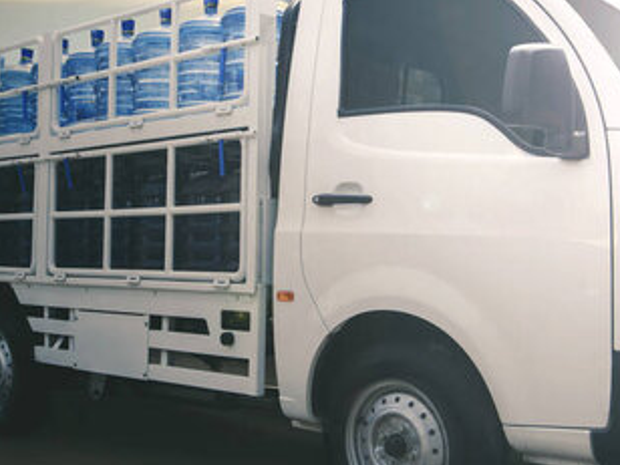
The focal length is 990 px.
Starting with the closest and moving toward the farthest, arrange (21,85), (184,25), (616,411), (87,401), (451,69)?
(616,411) → (451,69) → (184,25) → (21,85) → (87,401)

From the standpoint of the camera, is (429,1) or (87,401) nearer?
(429,1)

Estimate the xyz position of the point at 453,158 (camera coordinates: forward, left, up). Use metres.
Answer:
(4.06, -0.59, 0.31)

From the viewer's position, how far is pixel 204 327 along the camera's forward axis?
5.19 metres

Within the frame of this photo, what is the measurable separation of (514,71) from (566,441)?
1.42 meters

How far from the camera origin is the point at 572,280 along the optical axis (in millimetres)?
3702

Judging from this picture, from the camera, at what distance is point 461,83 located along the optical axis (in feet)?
13.8

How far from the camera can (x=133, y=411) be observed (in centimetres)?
763

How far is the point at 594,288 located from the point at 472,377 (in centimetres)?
66

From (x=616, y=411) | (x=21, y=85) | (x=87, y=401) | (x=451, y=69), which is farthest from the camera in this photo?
(x=87, y=401)

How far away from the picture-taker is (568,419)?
3723 mm

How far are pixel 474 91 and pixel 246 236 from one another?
4.45 feet

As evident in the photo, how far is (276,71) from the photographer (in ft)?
16.3

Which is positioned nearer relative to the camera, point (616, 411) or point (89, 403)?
point (616, 411)

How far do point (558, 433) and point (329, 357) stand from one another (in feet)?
3.90

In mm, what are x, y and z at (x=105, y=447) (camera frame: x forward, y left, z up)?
(6392, 1299, -1372)

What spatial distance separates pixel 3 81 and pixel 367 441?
3992 millimetres

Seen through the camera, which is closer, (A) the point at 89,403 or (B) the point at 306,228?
(B) the point at 306,228

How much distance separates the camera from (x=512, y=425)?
3.87 m

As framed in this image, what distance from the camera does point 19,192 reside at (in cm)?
666

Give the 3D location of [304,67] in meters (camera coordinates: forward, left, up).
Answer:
(4.72, 0.02, 0.79)

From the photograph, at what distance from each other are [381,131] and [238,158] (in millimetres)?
931

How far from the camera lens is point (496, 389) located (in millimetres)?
3885
